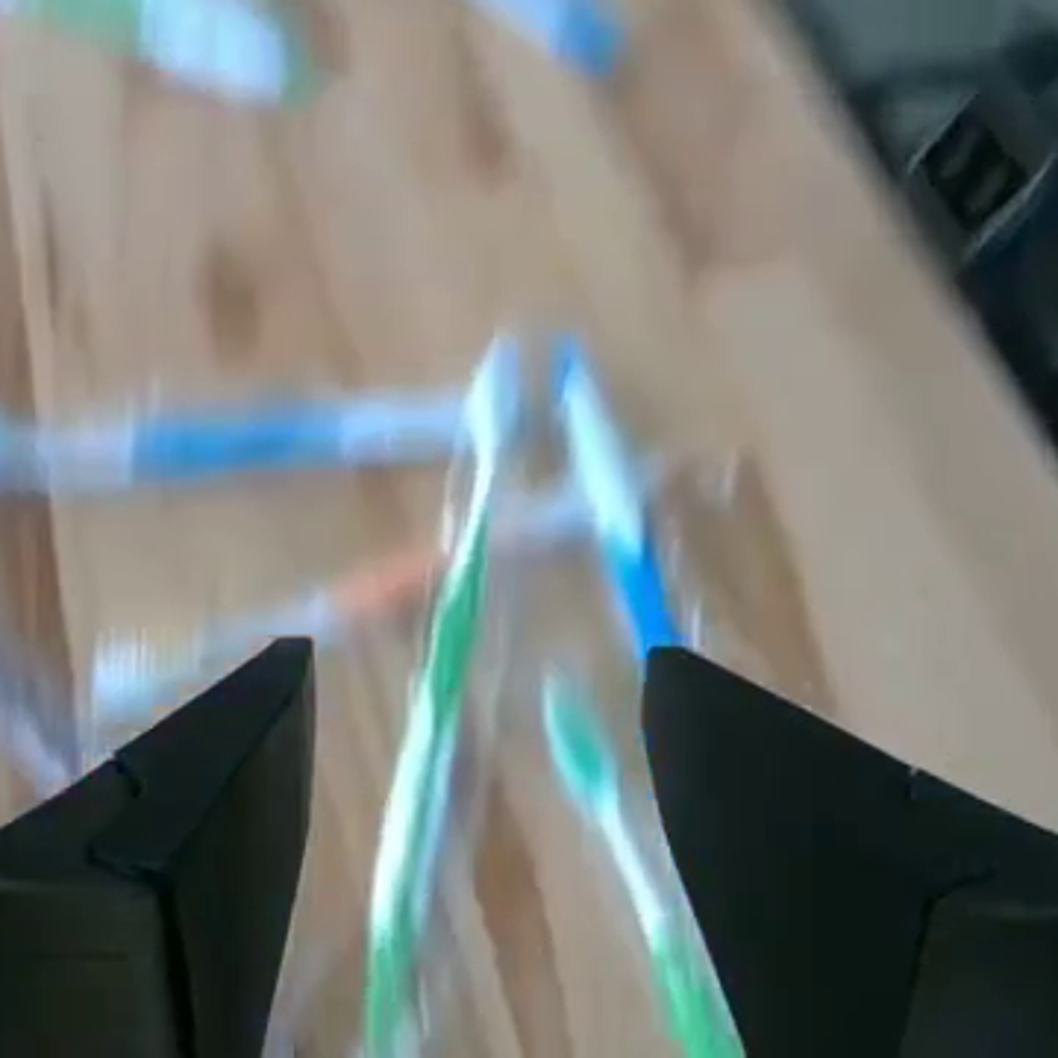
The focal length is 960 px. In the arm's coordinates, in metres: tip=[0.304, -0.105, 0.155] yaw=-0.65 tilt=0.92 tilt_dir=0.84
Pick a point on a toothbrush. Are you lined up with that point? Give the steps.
Toothbrush: pixel (697, 1015)
Going straight down, the gripper lands at: (379, 926)
Gap right in the image ≈ 0.075 m
Gap up in the image ≈ -0.019 m
Image right, in the arm's axes = (cos(yaw), sin(yaw)) = (cos(-0.65), sin(-0.65)) = (0.796, -0.605)
Image up, in the arm's axes = (-sin(yaw), cos(yaw)) = (0.605, 0.796)
Move = gap right × image right + gap up × image up = 0.075 × (0.796, -0.605) + (-0.019) × (0.605, 0.796) = (0.048, -0.060) m
Target = tip + move = (0.304, -0.105) + (0.048, -0.060) = (0.352, -0.165) m
Length of the move = √(0.048² + (-0.060)²) = 0.077 m
Lined up (within 0.02 m)? 0.077 ≥ 0.02, so no
